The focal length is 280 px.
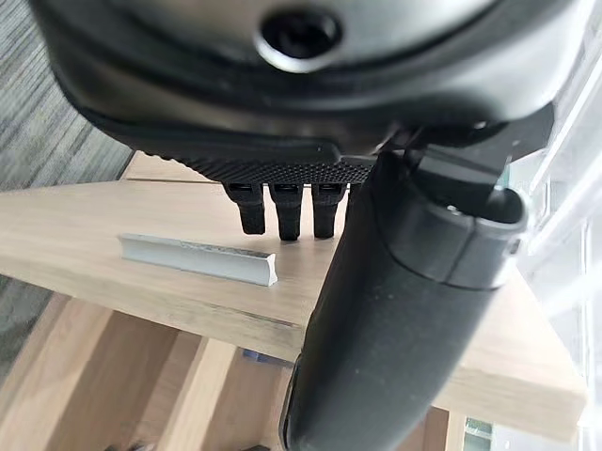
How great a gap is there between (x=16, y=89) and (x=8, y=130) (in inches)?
3.14

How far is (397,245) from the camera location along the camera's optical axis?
53 millimetres

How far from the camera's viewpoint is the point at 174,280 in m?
0.13

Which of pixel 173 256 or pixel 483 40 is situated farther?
pixel 173 256

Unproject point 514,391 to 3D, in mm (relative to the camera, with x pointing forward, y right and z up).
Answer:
(81, 56, -44)

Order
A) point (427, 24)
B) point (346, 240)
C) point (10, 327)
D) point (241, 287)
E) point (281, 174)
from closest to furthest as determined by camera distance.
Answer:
point (427, 24)
point (346, 240)
point (281, 174)
point (241, 287)
point (10, 327)

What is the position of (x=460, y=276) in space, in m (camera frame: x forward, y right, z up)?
(0.052, 0.027, -0.007)

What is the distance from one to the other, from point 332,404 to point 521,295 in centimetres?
9.8

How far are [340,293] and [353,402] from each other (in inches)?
1.02

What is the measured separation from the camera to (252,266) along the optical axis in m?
0.12

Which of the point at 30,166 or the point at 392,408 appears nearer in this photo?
the point at 392,408

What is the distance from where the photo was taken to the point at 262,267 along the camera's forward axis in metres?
0.12

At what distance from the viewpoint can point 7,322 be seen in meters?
0.55

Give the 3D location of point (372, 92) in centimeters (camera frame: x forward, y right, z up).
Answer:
(4.7, 0.9, 2.4)

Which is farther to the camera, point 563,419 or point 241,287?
point 241,287

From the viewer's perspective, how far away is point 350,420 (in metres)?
0.07

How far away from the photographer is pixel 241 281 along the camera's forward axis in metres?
0.13

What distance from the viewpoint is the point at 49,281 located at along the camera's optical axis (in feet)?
0.49

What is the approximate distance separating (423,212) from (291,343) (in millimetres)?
68

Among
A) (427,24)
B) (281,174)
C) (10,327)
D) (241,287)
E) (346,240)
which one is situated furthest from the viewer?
(10,327)

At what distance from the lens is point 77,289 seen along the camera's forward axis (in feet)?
0.46

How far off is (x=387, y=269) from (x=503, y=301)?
8.6 centimetres
